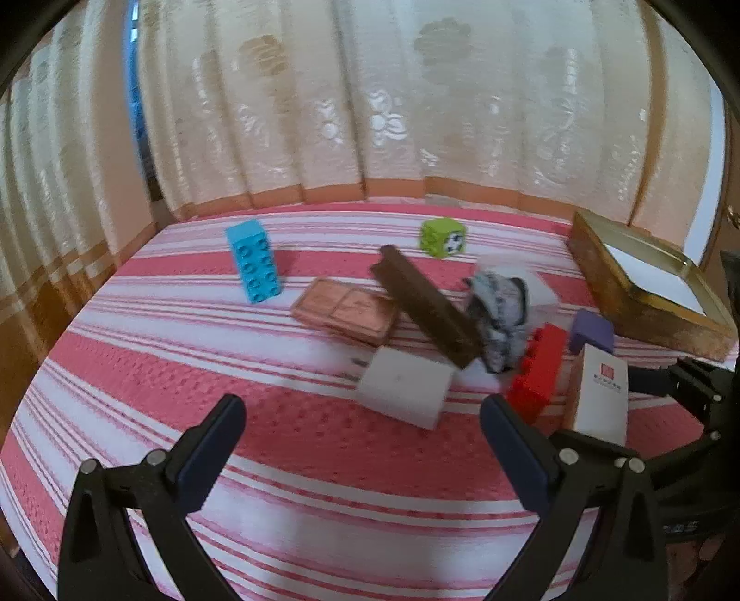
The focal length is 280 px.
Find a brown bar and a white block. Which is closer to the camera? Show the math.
Brown bar: pixel (451, 330), depth ≈ 17.0 cm
White block: pixel (404, 387), depth ≈ 14.6 cm
Depths: 14.6 < 17.0
Closer: white block
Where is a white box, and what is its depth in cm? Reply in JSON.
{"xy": [597, 389], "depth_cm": 12.2}
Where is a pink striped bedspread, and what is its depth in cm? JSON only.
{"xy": [332, 501], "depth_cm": 11.9}
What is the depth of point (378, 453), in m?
0.138
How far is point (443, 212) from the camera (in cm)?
37.6
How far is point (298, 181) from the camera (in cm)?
39.9
